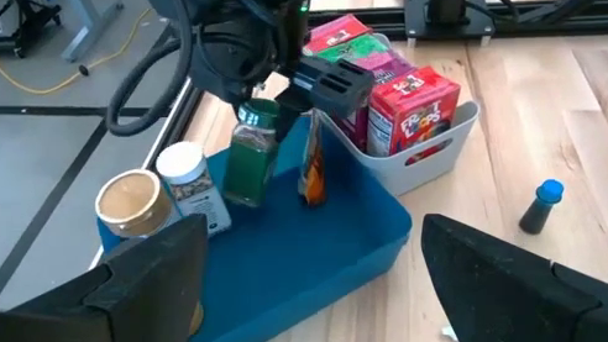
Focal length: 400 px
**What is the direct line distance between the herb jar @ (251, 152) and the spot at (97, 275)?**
316 millimetres

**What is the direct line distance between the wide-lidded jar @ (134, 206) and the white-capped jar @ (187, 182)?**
52 millimetres

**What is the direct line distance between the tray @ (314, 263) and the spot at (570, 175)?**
291 millimetres

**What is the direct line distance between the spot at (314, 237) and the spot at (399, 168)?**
113 millimetres

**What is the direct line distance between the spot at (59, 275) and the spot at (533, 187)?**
1530 millimetres

